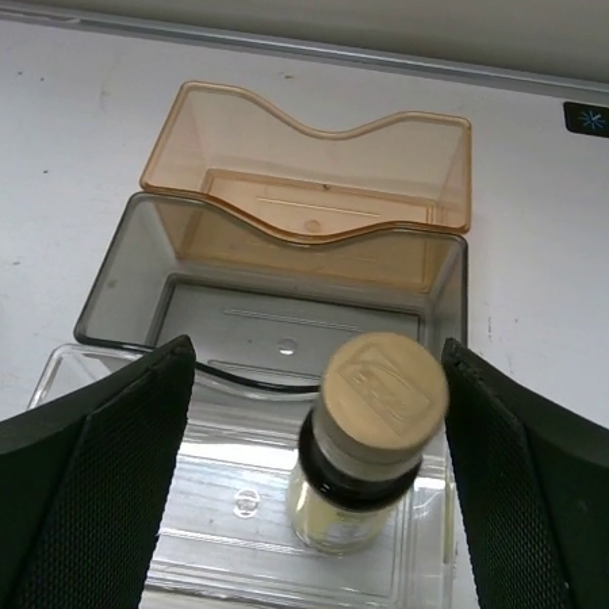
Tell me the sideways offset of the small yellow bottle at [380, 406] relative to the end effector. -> Approximately 0.016 m to the right.
